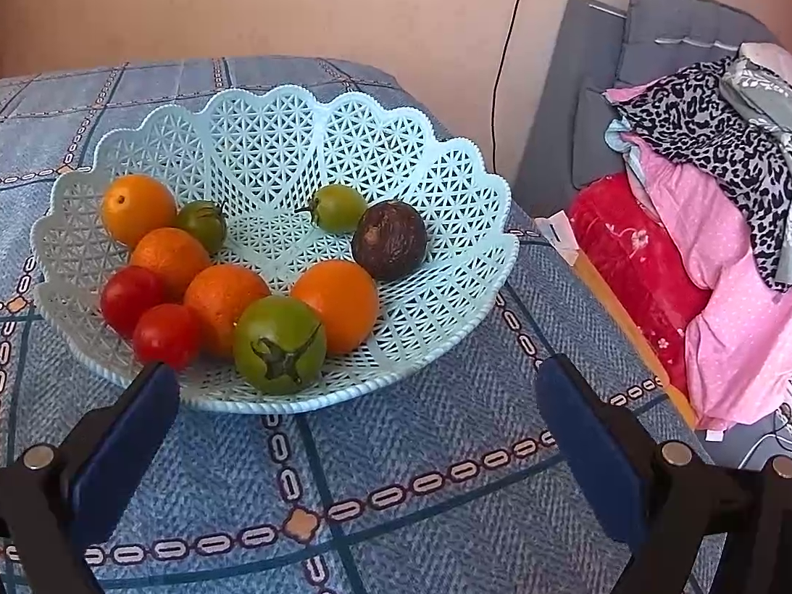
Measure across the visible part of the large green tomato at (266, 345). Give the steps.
Real span ≈ 3.2 cm
Endpoints: (232, 345), (326, 345)
Span in pixels = 326 - 232 = 94 px
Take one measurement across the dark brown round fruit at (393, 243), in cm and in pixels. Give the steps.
Real span ≈ 3.8 cm
Endpoints: (363, 214), (418, 267)
Span in pixels = sqrt((418 - 363)^2 + (267 - 214)^2) = 76 px
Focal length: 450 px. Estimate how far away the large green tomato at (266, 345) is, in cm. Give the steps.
Distance from the camera = focal length * real span / span in pixels = 450 * 3.2 / 94 = 15.3 cm
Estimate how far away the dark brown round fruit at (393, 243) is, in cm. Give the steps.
Distance from the camera = focal length * real span / span in pixels = 450 * 3.8 / 76 = 22.5 cm
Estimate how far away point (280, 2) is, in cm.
104.6
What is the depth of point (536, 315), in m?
0.225
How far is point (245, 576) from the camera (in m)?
0.112
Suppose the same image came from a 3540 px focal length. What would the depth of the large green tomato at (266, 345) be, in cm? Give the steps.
Distance from the camera = focal length * real span / span in pixels = 3540 * 3.2 / 94 = 120.5 cm
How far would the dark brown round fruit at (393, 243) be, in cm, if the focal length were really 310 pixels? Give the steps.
Distance from the camera = focal length * real span / span in pixels = 310 * 3.8 / 76 = 15.5 cm
